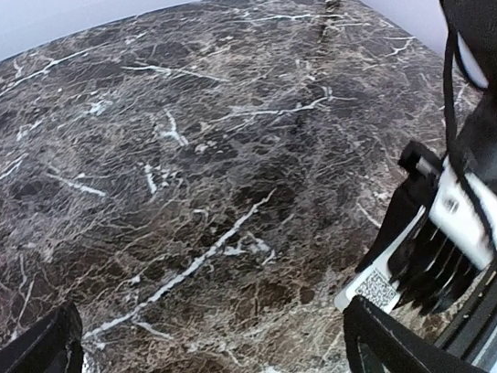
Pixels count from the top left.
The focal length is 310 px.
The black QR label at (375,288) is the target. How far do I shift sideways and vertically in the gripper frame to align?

right 4.5 inches, down 2.8 inches

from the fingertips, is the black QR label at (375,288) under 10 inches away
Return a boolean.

true

